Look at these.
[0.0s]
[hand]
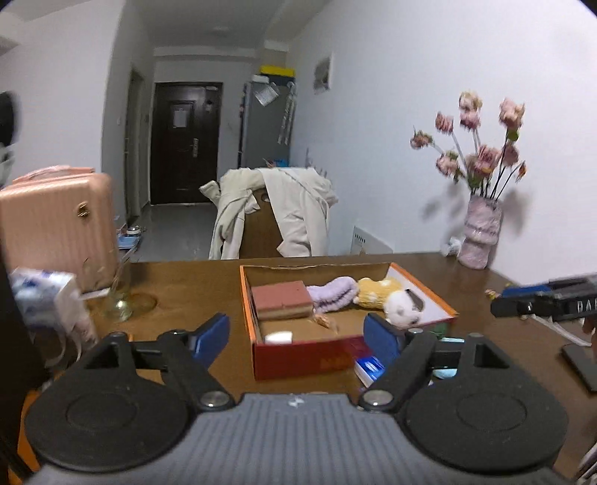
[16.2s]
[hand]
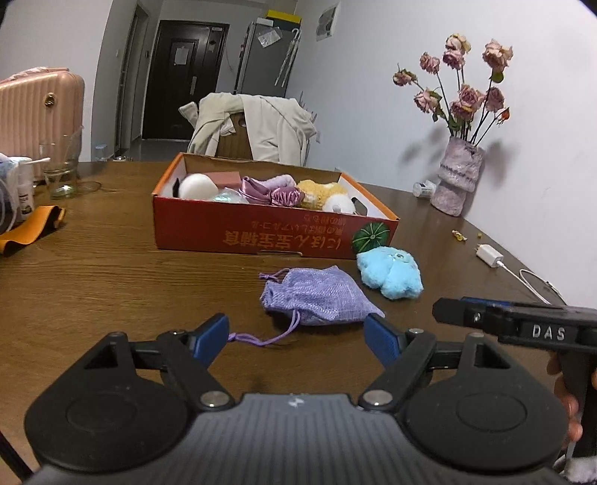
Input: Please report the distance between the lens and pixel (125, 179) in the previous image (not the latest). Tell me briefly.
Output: The depth is 10.0 feet.
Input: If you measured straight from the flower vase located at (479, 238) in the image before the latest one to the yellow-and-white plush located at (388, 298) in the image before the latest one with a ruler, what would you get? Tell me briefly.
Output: 1.6 feet
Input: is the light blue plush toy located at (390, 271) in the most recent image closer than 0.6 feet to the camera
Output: no
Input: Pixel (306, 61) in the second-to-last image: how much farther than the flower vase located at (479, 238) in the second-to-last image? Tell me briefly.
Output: It's 5.5 feet farther away.
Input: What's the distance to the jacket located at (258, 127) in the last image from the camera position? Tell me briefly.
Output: 3.6 feet, roughly.
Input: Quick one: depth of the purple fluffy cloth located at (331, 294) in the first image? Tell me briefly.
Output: About 1.6 feet from the camera.
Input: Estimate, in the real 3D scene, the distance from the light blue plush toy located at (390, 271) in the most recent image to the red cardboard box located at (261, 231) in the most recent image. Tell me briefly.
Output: About 0.5 feet apart.
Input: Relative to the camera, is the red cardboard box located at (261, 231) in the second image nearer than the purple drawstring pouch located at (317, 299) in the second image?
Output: no
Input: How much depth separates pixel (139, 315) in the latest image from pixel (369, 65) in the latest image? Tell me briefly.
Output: My estimate is 3.5 feet.
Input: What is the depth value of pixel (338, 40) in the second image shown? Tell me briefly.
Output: It's 5.3 feet away.
